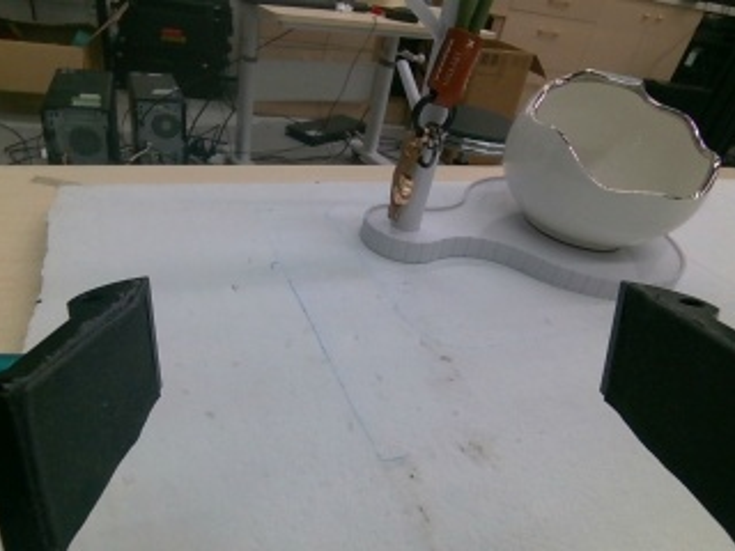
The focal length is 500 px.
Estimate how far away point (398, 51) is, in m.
2.073
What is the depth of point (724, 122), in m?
1.270
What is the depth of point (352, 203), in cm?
38.8
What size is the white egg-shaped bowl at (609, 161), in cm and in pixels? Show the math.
Actual size ≈ 12.4 cm
Edges: (527, 108), (680, 224)
Size in the image = √((680 - 527)² + (224 - 108)²) = 192 px
